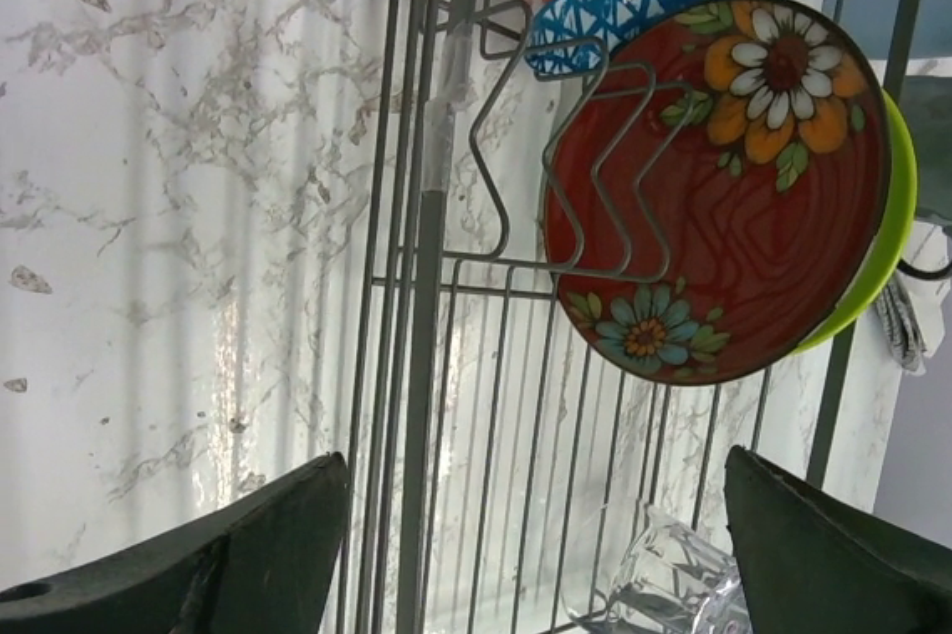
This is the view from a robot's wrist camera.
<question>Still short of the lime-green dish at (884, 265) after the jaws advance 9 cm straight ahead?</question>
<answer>yep</answer>
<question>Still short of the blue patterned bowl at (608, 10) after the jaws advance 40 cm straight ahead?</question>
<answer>nope</answer>
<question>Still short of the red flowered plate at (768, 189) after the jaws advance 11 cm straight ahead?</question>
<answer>yep</answer>
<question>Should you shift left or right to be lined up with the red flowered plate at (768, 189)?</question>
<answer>Right for the red flowered plate at (768, 189).</answer>
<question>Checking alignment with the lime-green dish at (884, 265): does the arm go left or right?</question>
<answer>Right, no doubt.</answer>
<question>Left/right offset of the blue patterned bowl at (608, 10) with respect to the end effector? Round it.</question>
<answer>3 cm right or so.</answer>
